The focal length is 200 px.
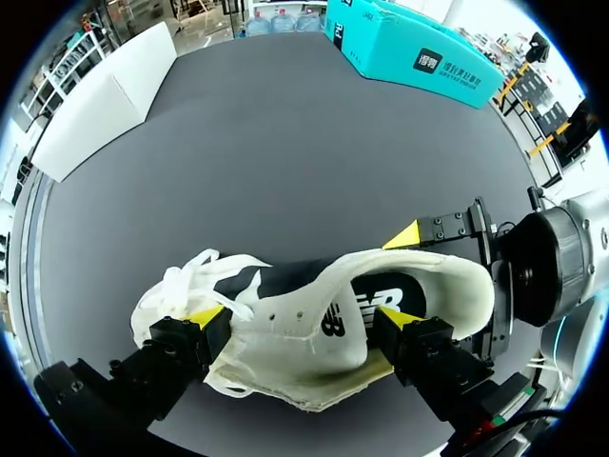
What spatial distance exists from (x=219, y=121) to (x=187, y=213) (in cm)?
14.2

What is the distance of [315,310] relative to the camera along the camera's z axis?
8.5 centimetres

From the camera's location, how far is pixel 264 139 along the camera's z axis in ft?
0.75

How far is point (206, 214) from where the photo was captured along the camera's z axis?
203 millimetres

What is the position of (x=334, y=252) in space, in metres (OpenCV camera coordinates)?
(0.032, 0.019, 0.199)

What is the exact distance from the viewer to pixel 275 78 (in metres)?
0.27

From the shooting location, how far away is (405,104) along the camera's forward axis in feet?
0.88

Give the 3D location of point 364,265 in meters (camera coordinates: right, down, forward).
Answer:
(0.033, 0.017, 0.104)

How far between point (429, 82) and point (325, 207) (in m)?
0.38

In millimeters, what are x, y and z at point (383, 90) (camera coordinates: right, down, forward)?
(146, -256, 273)

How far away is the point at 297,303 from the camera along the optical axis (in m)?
0.10

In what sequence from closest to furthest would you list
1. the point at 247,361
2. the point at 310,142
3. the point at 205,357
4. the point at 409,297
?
the point at 205,357
the point at 247,361
the point at 409,297
the point at 310,142

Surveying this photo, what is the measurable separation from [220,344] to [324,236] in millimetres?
143

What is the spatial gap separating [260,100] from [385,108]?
198 mm

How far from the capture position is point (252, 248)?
19.7 centimetres

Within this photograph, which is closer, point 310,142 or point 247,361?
point 247,361

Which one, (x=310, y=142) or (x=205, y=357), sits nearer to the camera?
(x=205, y=357)

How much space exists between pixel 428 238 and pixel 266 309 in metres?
0.13

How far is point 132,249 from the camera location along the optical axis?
0.19 meters

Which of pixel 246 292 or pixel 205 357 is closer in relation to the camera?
pixel 205 357

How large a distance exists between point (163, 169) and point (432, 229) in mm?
317

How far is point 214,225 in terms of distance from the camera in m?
0.20

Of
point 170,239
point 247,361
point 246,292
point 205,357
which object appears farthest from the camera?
point 170,239
